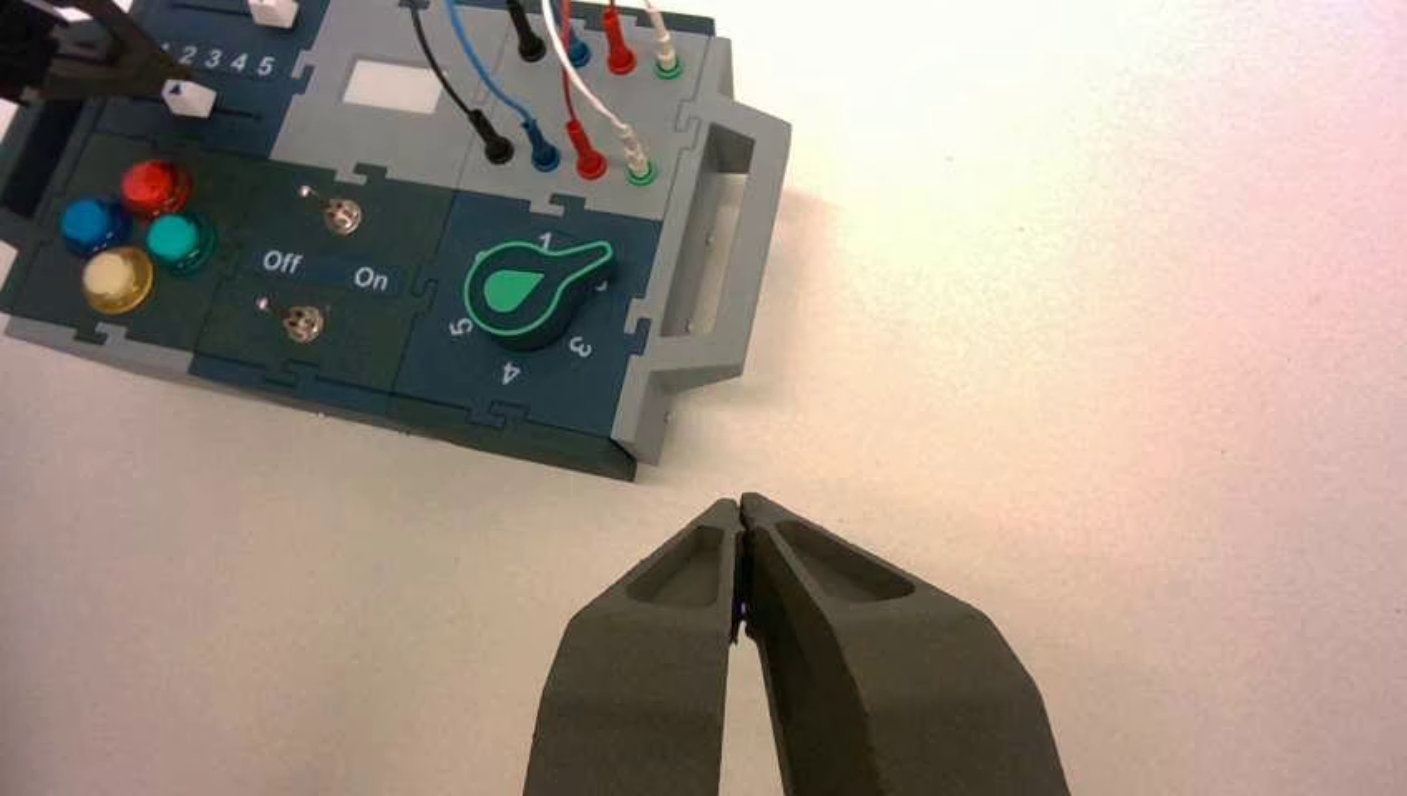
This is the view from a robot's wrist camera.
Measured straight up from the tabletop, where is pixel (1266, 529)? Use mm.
0 millimeters
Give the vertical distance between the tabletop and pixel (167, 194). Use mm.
92 millimeters
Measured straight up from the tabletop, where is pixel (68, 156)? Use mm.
88 millimeters
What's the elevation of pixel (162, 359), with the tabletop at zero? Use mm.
86 millimeters
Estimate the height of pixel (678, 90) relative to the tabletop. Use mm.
86 millimeters
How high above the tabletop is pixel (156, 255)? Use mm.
92 millimeters
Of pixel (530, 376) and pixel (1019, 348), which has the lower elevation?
Pixel (1019, 348)
